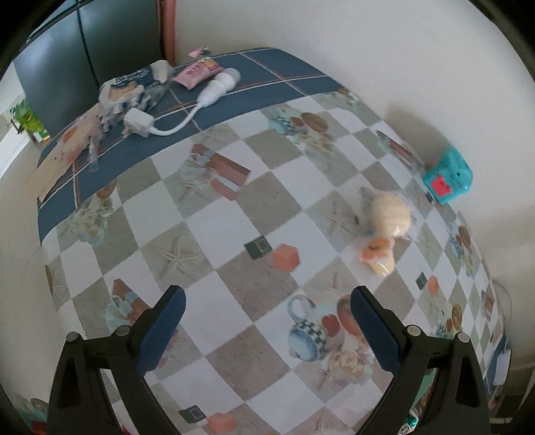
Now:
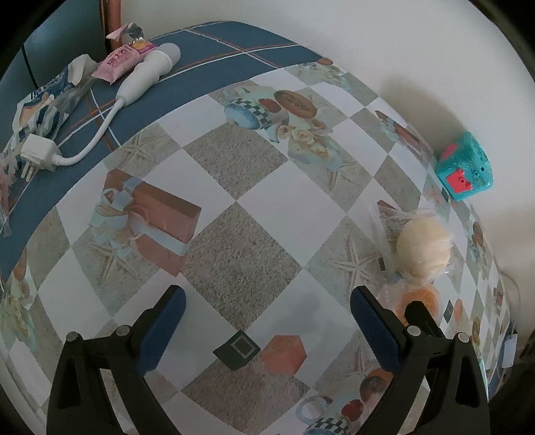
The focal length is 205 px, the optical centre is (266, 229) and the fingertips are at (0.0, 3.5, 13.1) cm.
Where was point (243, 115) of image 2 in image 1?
[280, 126]
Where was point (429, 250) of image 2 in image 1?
[388, 211]
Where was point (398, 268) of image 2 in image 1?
[368, 227]
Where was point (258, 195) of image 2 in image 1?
[284, 170]
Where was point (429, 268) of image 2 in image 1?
[388, 223]
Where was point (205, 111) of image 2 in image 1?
[256, 120]
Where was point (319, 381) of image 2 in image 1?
[307, 285]
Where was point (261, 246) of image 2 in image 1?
[281, 194]
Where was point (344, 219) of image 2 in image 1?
[334, 191]
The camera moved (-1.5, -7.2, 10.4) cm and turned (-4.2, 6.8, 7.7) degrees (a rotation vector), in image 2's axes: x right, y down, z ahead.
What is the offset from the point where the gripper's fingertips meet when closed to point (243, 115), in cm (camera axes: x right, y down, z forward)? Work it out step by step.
In image 1: (280, 126)
Lens distortion: too large to triangulate
Depth ≈ 17.6 cm
Right of the camera ≈ -2.2 cm
Down from the camera ≈ -11.0 cm
From the fingertips = (right, down, depth) - fingertips = (-2.2, -11.0, 17.6) - (0.0, 3.5, 13.1) = (-2.2, -14.5, 4.5) cm
If I closed now, would that point be between the fingertips? no
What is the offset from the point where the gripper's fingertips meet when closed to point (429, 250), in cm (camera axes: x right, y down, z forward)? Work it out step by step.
In image 1: (388, 211)
Lens distortion: too large to triangulate
Depth ≈ 12.6 cm
Right of the camera ≈ 13.0 cm
Down from the camera ≈ 1.6 cm
From the fingertips = (right, down, depth) - fingertips = (13.0, 1.6, 12.6) - (0.0, 3.5, 13.1) = (13.0, -1.9, -0.5) cm
If I closed now, would that point be between the fingertips? no
